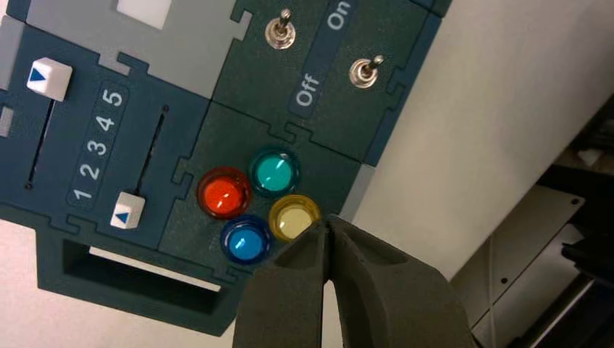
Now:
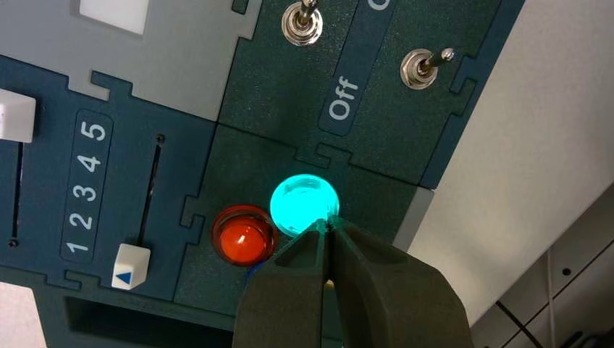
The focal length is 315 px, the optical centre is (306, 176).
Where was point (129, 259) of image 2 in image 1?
[128, 202]
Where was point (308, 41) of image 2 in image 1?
[283, 46]
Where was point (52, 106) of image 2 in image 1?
[83, 75]
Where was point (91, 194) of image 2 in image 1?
[102, 149]
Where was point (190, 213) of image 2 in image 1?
[181, 171]
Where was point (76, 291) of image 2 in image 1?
[74, 234]
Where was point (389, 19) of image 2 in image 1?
[343, 35]
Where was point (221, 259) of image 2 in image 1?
[203, 212]
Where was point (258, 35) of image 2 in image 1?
[247, 38]
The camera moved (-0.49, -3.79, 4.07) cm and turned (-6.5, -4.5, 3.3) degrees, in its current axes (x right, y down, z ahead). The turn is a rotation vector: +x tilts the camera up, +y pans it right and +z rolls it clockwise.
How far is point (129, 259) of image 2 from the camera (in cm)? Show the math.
Match in image 1: (128, 202)
Lens distortion: small
Corrected for the turn = (128, 202) rotated by (6.5, 4.5, -3.3) degrees = (161, 175)
Parallax in y = 175 - 259 = -84 px
Pixels from centre = 175 - 176 = -1 px
Depth = (focal length × move down - pixels from centre × move ahead) / parallax = (315 × (-3.79) - (-1) × 4.07) / (-84) = (-1193.85 - (-4.07)) / (-84) = -1189.78 / (-84) = 14.2 cm
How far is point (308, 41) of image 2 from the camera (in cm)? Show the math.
Match in image 1: (283, 46)
Lens distortion: small
Corrected for the turn = (283, 46) rotated by (6.5, 4.5, -3.3) degrees = (298, 3)
Parallax in y = 3 - 41 = -38 px
Pixels from centre = 3 - 176 = -173 px
Depth = (focal length × move down - pixels from centre × move ahead) / parallax = (315 × (-3.79) - (-173) × 4.07) / (-38) = (-1193.85 - (-704.11)) / (-38) = -489.74 / (-38) = 12.9 cm
